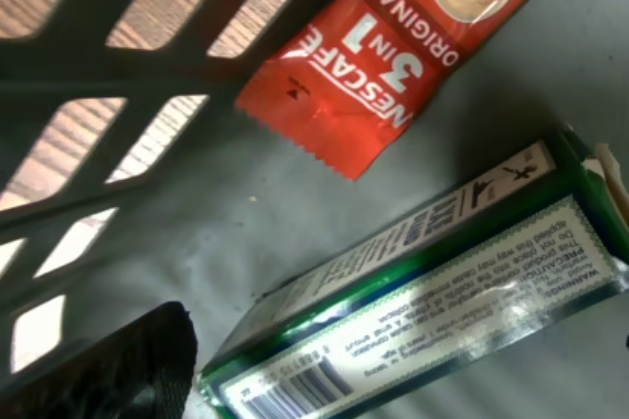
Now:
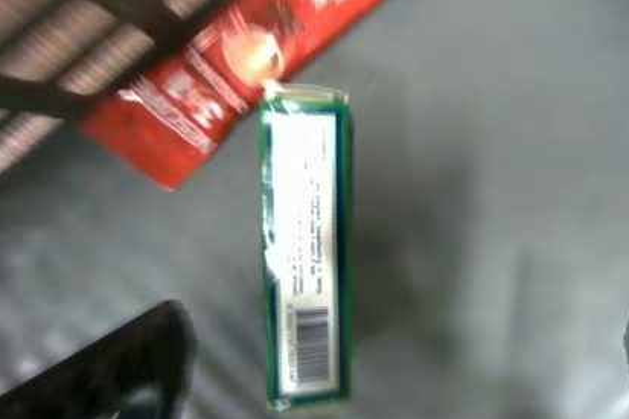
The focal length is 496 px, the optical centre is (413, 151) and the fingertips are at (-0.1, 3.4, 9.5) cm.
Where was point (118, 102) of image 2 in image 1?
[279, 63]
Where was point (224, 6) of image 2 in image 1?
out of view
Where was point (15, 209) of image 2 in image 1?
[174, 207]
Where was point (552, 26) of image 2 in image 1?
out of view
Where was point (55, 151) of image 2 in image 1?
[208, 136]
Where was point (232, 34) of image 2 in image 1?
out of view
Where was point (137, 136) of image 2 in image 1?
[307, 108]
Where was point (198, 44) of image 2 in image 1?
out of view
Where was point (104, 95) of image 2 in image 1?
[260, 55]
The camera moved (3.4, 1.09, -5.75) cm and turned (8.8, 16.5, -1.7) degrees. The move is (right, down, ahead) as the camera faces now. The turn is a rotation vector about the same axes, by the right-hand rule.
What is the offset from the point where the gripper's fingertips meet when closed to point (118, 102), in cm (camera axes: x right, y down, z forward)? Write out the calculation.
In image 1: (279, 63)
Lens distortion: small
With the camera's turn undone = (279, 63) rotated by (-8.8, -16.5, 1.7) degrees = (114, 128)
Shift in y = 128 - 102 = 26 px
Pixels from centre = 128 - 151 = -23 px
Depth = (focal length * move down - pixels from centre * move ahead) / shift = (496 * 1.09 - (-23) * (-5.75)) / 26 = (540.64 - 132.25) / 26 = 408.39 / 26 = 15.7 cm
Right of the camera = (x - centre x) * depth / focal length = (118 - 413) * 15.7 / 496 = -9.3 cm
Down from the camera = (y - centre y) * depth / focal length = (102 - 151) * 15.7 / 496 = -1.6 cm
Offset = (right, down, depth) - fingertips = (-9.3, -1.6, 15.7) - (-0.1, 3.4, 9.5) = (-9.2, -5.0, 6.2) cm
Would closing now pinch that exact spot? no
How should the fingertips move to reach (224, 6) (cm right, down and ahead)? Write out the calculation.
In image 1: out of view, so can't triangulate
Depth ≈ 15.7 cm
Right of the camera = (x - centre x) * depth / focal length = (224 - 413) * 15.7 / 496 = -6.0 cm
Down from the camera = (y - centre y) * depth / focal length = (6 - 151) * 15.7 / 496 = -4.6 cm
Offset = (right, down, depth) - fingertips = (-6.0, -4.6, 15.7) - (-0.1, 3.4, 9.5) = (-5.9, -8.0, 6.2) cm
Would closing now pinch that exact spot? no
